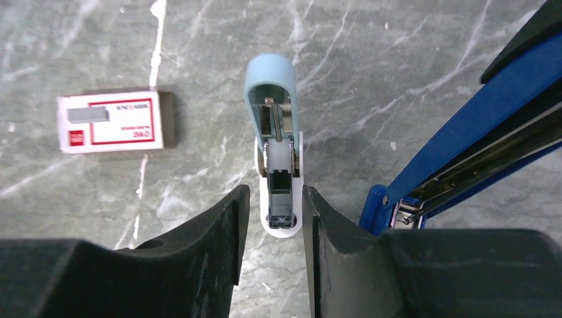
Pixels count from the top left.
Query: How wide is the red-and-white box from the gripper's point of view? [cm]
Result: Approximately 3.6 cm
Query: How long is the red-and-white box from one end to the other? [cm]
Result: Approximately 7.2 cm
